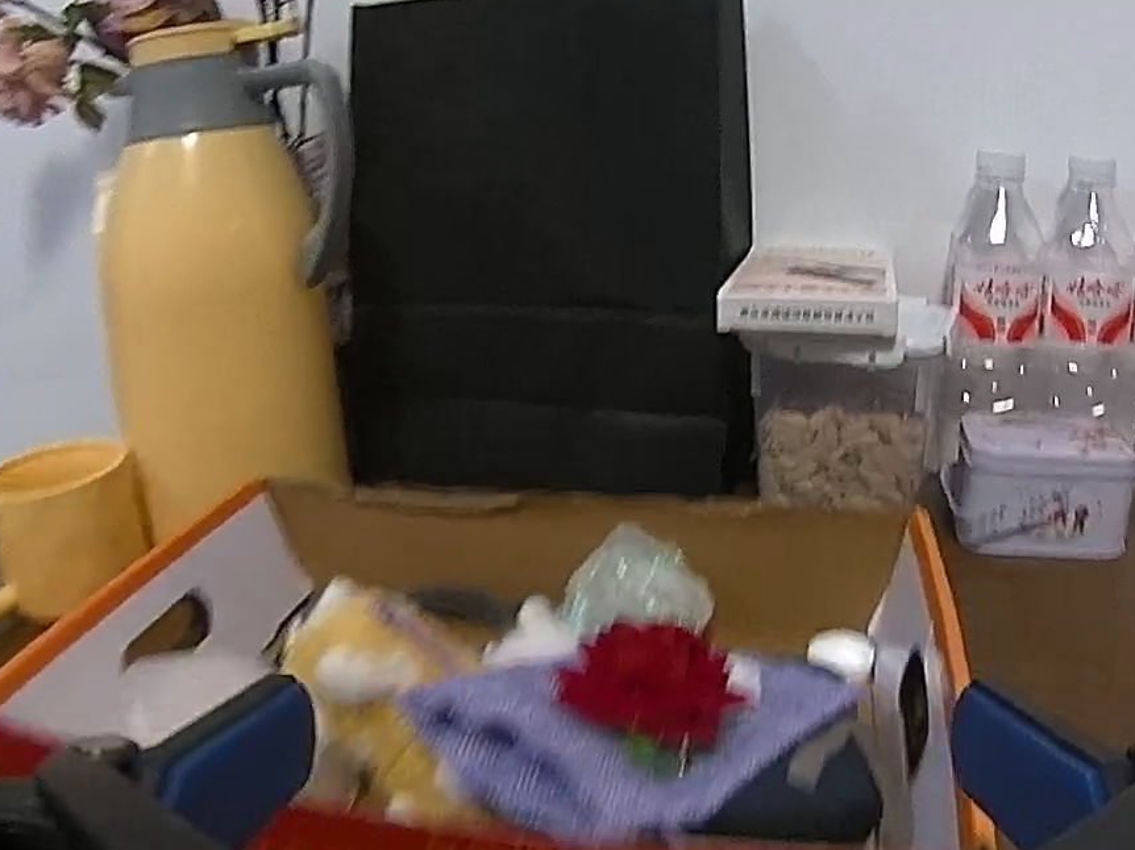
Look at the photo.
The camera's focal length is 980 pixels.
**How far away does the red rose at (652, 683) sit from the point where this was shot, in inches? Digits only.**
11.4

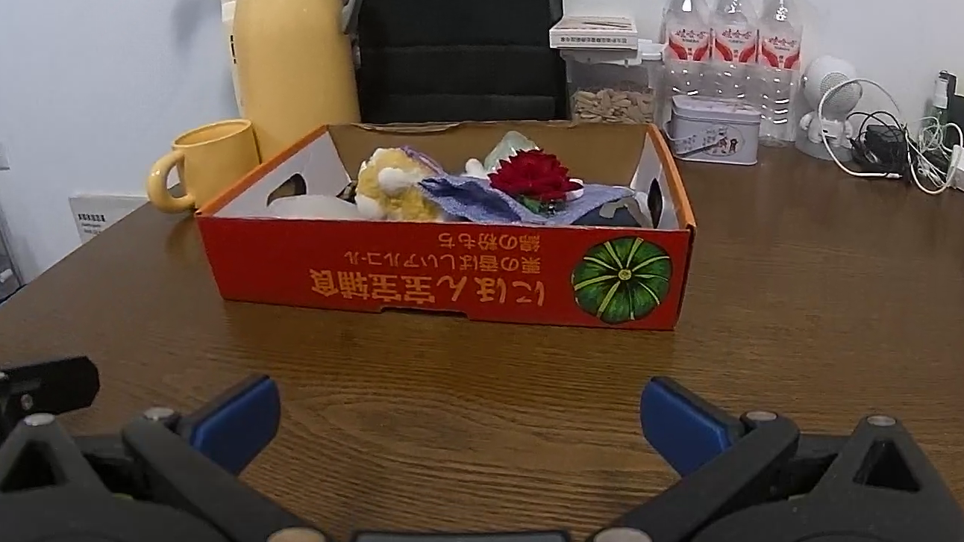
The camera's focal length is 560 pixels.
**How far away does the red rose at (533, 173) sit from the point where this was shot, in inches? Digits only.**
14.3

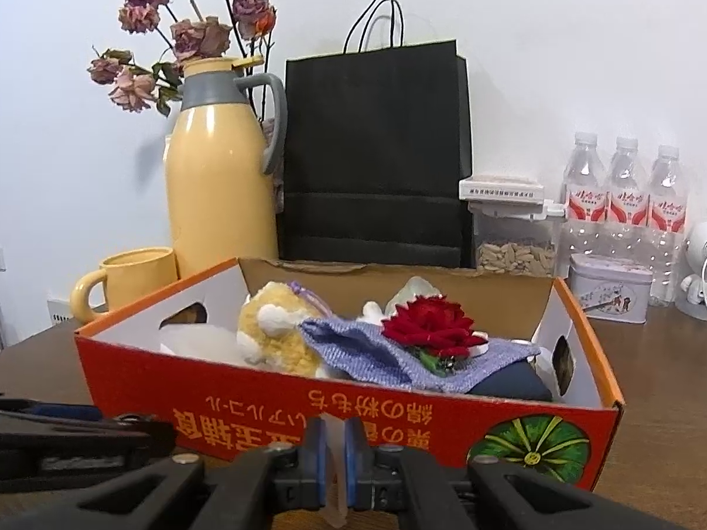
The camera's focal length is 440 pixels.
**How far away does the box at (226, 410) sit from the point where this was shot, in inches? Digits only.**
9.0

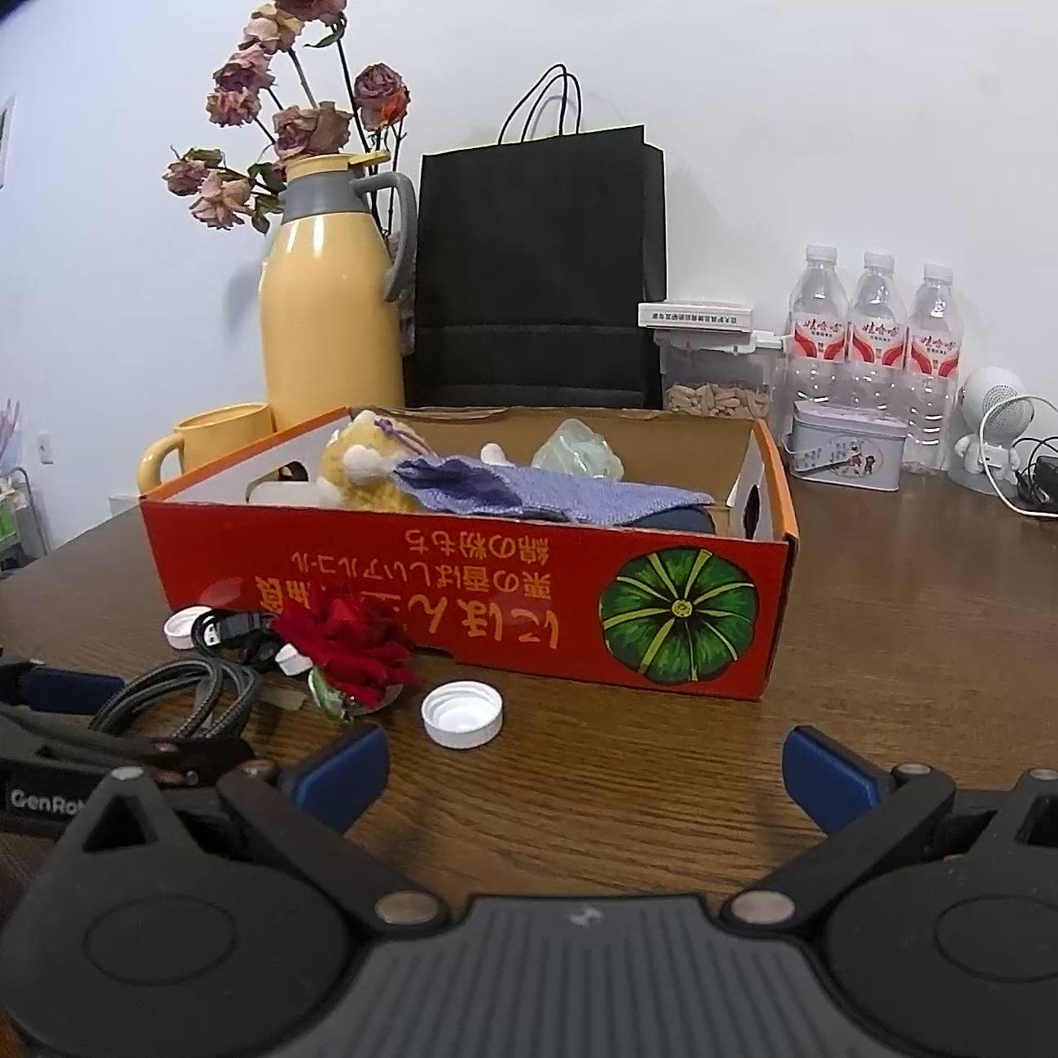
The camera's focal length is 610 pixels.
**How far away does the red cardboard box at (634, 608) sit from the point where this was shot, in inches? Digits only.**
8.9

